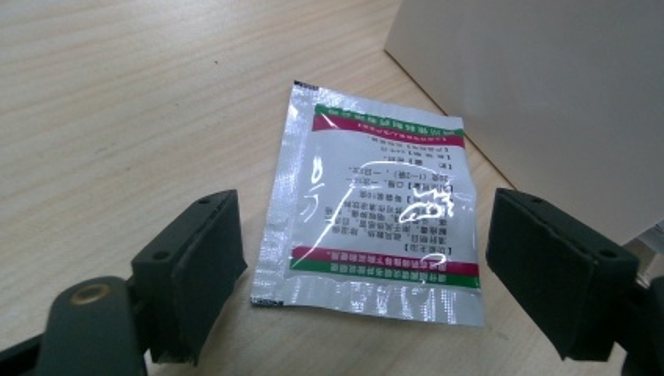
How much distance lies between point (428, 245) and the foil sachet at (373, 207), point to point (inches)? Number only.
0.8

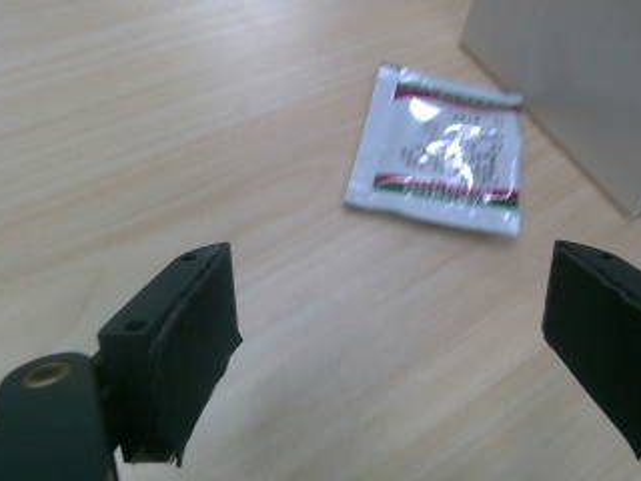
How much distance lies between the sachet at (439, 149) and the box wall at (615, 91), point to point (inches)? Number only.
2.8

